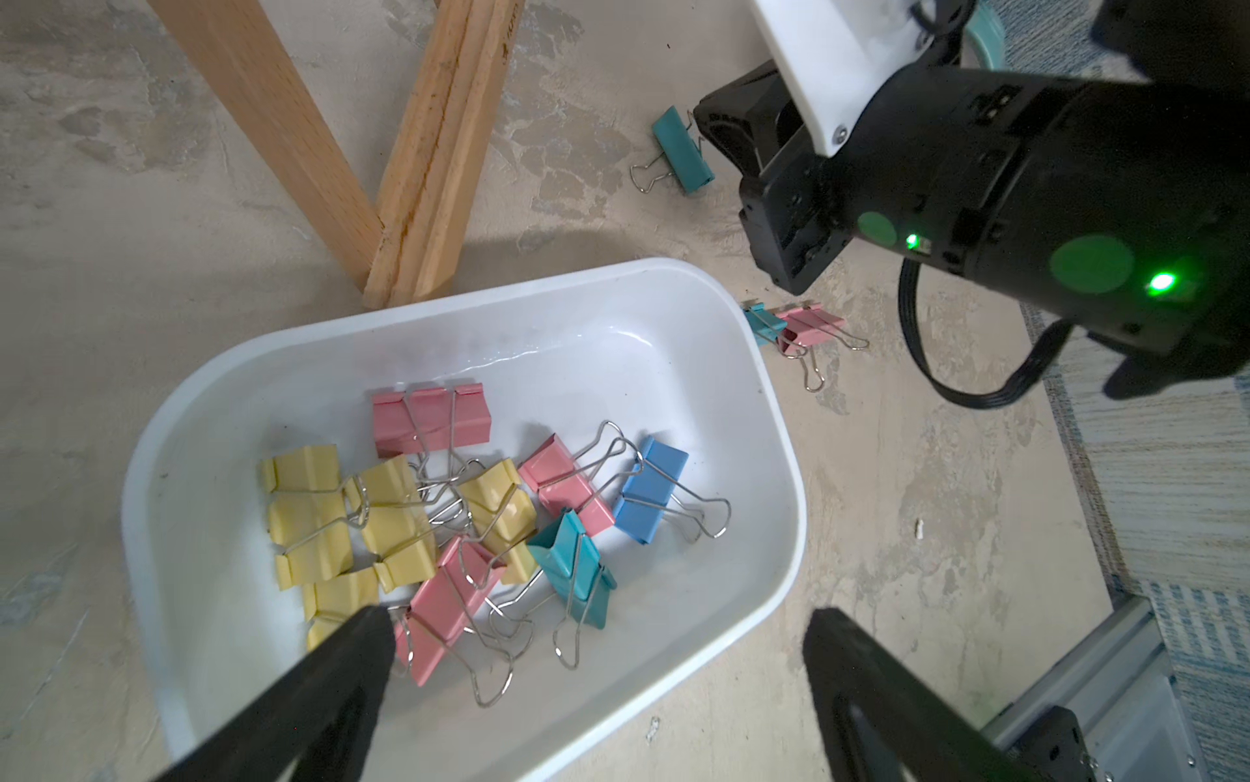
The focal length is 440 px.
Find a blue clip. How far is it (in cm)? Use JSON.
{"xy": [644, 498], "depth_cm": 23.8}
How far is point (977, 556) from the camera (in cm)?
36.2
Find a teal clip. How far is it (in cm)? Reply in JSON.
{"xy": [683, 153], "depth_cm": 29.4}
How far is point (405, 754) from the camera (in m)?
0.172
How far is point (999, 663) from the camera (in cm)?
34.9
